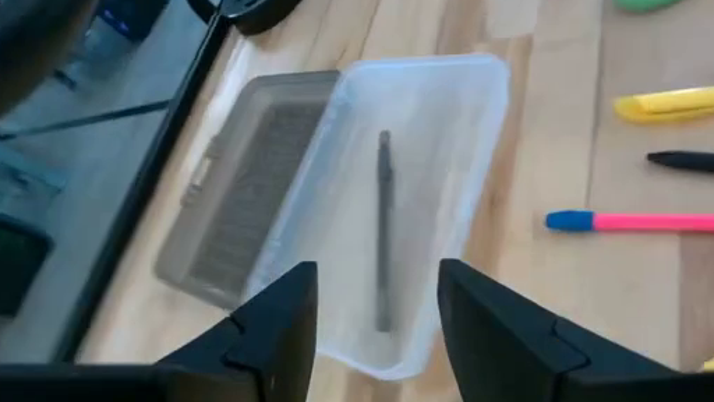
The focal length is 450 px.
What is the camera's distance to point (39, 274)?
234.9 cm

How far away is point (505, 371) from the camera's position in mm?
73

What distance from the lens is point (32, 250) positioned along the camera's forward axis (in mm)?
2351

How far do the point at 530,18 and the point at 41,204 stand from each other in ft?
10.502

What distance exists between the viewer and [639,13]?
29.9 cm

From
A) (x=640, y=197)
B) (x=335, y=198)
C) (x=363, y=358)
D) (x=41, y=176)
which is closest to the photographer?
(x=640, y=197)

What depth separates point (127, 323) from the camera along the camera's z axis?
42.9 centimetres

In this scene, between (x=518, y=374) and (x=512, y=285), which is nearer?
(x=518, y=374)

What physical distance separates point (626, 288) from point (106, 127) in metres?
3.115

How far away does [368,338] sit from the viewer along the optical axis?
11.30 inches

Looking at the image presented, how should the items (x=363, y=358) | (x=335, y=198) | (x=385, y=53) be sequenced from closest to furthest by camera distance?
(x=363, y=358)
(x=335, y=198)
(x=385, y=53)

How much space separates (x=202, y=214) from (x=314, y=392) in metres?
0.205

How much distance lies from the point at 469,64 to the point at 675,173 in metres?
0.136

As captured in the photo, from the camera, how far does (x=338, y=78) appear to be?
1.274ft

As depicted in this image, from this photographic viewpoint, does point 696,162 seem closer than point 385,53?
Yes

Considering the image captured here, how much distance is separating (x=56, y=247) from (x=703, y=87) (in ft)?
9.250

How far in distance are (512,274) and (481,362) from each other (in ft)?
0.641

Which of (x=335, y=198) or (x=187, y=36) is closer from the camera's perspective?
(x=335, y=198)

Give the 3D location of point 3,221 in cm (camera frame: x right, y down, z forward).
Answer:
(-186.3, 10.6, 228.2)

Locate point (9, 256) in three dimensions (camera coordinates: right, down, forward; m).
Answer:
(-1.828, 0.289, 2.275)

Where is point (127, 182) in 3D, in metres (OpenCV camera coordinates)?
(-1.193, -0.098, 2.292)

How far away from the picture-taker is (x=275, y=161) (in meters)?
0.414

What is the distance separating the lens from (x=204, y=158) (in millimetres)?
428
